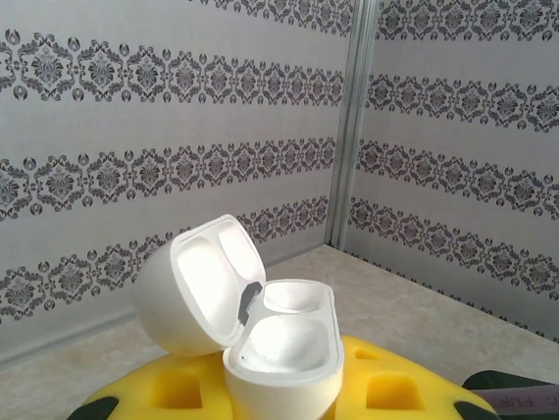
closer one (point (55,370), point (331,402)):
point (331,402)
point (529,38) z-depth:
60.0 centimeters
camera range to point (557,220):
61.3 centimeters
point-to-point distance point (52,318)–point (77,12):
38.3 centimeters
lens-to-point (454,372) distance:
50.3 centimeters
Euclidean point (557,220)–point (55,370):
75.4 centimeters
camera distance point (52,318) minus point (77,12):
6.9 centimeters
point (331,402) ↔ point (454,372) distance:
52.7 centimeters
